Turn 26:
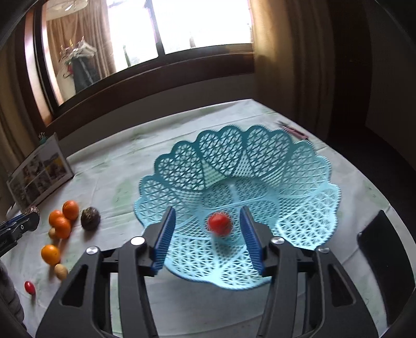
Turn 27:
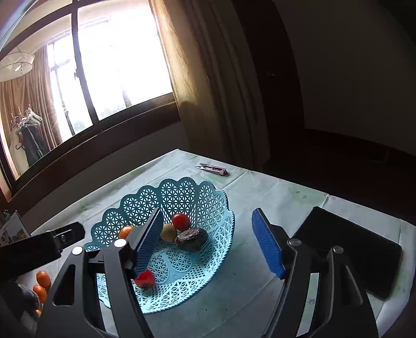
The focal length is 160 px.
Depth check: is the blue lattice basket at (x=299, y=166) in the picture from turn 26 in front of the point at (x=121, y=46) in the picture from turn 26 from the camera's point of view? yes
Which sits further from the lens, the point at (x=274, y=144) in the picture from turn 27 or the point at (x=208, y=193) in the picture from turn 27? Looks like the point at (x=274, y=144) in the picture from turn 27.
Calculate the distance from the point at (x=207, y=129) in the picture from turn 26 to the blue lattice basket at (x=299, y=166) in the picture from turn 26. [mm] Somewhere around 240mm.
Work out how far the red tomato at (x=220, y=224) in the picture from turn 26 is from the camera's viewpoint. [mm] It's about 147mm away.
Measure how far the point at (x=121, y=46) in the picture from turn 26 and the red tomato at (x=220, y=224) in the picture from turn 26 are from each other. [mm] Just about 2384mm.
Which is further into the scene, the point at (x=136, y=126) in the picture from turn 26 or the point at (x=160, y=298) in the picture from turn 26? The more distant is the point at (x=136, y=126) in the picture from turn 26.
